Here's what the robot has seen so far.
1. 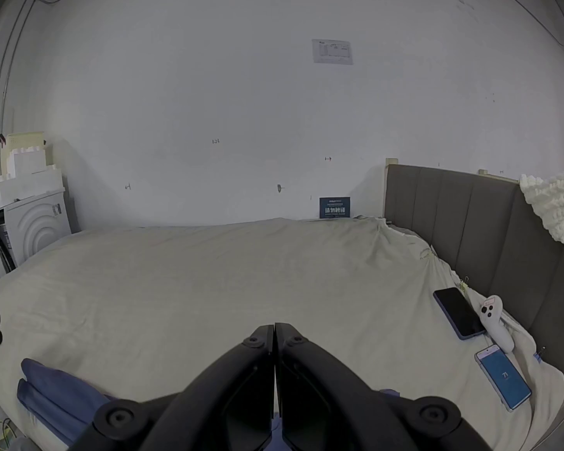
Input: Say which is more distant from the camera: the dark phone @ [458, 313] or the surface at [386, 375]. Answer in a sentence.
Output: Checking the dark phone @ [458, 313] against the surface at [386, 375], the farther from the camera turns out to be the dark phone @ [458, 313].
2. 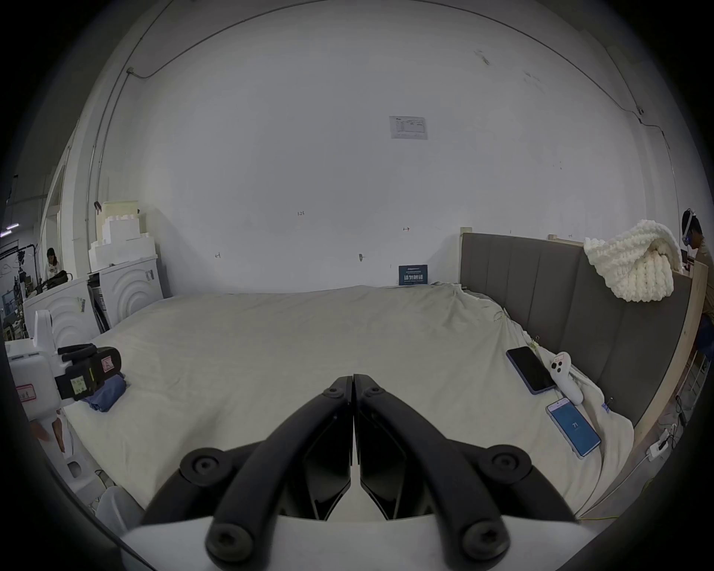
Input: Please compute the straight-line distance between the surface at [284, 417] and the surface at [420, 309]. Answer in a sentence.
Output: distance from the surface at [284, 417] to the surface at [420, 309] is roughly 63.4 cm
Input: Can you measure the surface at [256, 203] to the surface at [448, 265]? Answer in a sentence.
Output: From the surface at [256, 203] to the surface at [448, 265] it is 125.5 cm.
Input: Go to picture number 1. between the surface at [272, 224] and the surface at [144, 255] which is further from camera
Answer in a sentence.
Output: Of the surface at [272, 224] and the surface at [144, 255], the more distant from the viewpoint is the surface at [272, 224].
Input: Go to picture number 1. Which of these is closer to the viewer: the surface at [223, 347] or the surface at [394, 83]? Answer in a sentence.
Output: Of the two, the surface at [223, 347] and the surface at [394, 83], the one nearest the camera is the surface at [223, 347].
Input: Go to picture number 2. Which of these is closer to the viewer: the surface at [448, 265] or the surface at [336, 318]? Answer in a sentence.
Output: From the camera's viewpoint, the closer of the surface at [448, 265] and the surface at [336, 318] is the surface at [336, 318].
